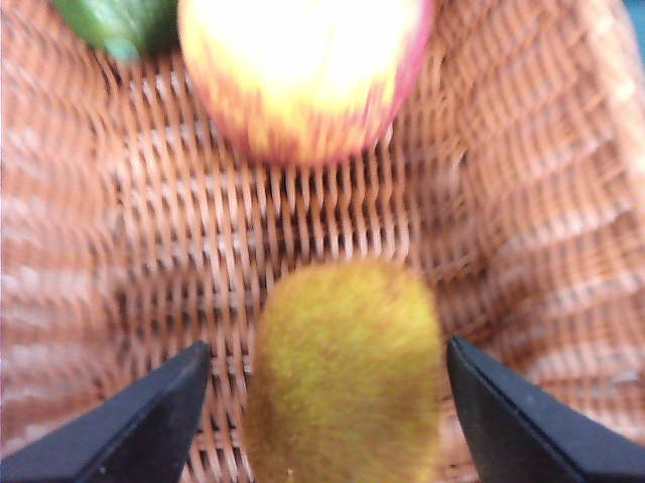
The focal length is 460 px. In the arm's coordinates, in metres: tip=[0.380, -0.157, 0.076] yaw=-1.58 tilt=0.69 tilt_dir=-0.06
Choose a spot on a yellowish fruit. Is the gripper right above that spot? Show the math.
Yellowish fruit: at (342, 372)
Spot straight below the gripper: (333, 351)
Offset right in the image: about 0.001 m
Offset up in the image: about -0.006 m
Image right, in the arm's axes = (cos(yaw), sin(yaw)) = (cos(-1.58), sin(-1.58)) = (-0.009, -1.000)
Image up, in the arm's axes = (-sin(yaw), cos(yaw)) = (1.000, -0.009)
Move = offset right * image right + offset up * image up = 0.001 * (-0.009, -1.000) + (-0.006) * (1.000, -0.009) = (-0.006, -0.001) m
Goal = tip + move = (0.380, -0.157) + (-0.006, -0.001) = (0.374, -0.158) m
Distance to move = sqrt((-0.006)^2 + (-0.001)^2) = 0.006 m
Lined up (within 0.02 m)? 0.006 < 0.02, so yes
